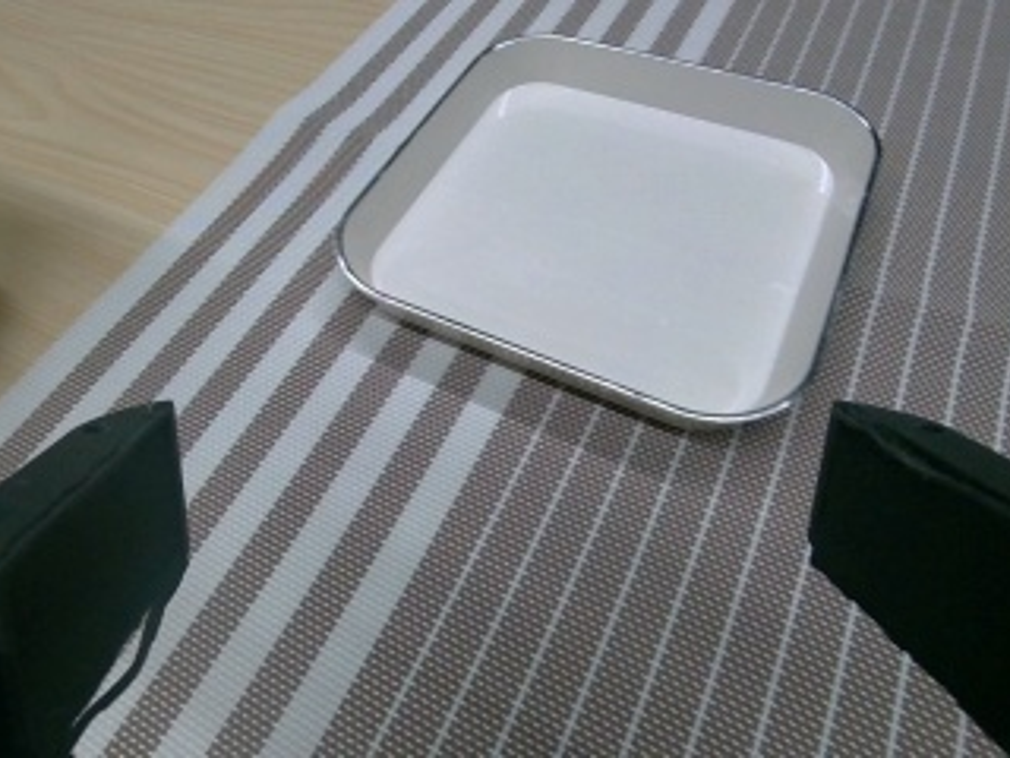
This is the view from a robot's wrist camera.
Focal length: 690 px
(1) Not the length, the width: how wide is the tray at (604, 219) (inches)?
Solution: 6.0 inches
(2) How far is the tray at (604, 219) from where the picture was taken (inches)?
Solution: 9.6 inches
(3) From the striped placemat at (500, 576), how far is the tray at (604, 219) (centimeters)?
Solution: 13.3 centimeters
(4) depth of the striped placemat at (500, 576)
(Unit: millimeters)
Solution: 178 millimeters
